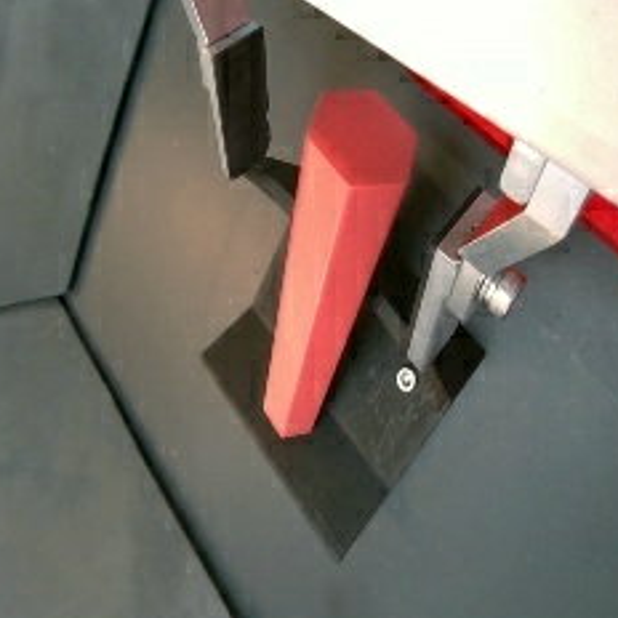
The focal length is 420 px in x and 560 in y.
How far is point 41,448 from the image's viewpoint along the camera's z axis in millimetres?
340

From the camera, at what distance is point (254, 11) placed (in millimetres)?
258

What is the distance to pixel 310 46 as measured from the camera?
240 mm

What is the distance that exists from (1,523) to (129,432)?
0.104 m

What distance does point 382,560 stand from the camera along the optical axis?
0.241 meters

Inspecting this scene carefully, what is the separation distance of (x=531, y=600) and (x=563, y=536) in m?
0.031

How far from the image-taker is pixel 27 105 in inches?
12.41

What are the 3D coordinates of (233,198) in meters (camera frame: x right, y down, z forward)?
(-0.051, -0.055, 0.278)

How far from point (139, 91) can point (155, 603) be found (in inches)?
11.34

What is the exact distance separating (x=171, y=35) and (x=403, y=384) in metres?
0.243

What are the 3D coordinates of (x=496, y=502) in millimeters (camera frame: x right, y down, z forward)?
(94, 72, 206)

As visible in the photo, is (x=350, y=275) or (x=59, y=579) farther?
(x=59, y=579)

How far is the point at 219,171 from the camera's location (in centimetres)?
28.2

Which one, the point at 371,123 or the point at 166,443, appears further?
the point at 166,443

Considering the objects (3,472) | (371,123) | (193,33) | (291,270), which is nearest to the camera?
(371,123)

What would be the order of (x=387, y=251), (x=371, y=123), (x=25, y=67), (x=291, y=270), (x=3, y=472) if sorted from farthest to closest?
(x=3, y=472)
(x=25, y=67)
(x=387, y=251)
(x=291, y=270)
(x=371, y=123)

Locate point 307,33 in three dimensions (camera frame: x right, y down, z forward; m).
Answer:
(-0.001, -0.120, 0.241)

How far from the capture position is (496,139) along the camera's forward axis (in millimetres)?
156

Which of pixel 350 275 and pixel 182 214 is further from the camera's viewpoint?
pixel 182 214

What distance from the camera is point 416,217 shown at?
0.709ft

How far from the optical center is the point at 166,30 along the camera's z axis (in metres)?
0.298

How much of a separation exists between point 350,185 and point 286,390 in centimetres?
10.7

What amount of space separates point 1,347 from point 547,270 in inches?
17.08
